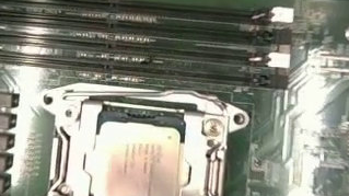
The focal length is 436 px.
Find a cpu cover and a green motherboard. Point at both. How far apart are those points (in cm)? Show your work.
Cpu cover: pixel (71, 164), depth ≈ 21.0 cm
Green motherboard: pixel (322, 149), depth ≈ 20.8 cm
Offset in the image plane ≈ 12.1 cm
Depth offset = 21.0 - 20.8 = 0.2 cm
Total distance = √(offset in the image plane² + depth offset²) = √(12.1² + 0.2²) = 12.1 cm
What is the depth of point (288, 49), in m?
0.20
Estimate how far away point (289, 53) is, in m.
0.20
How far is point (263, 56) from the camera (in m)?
0.20
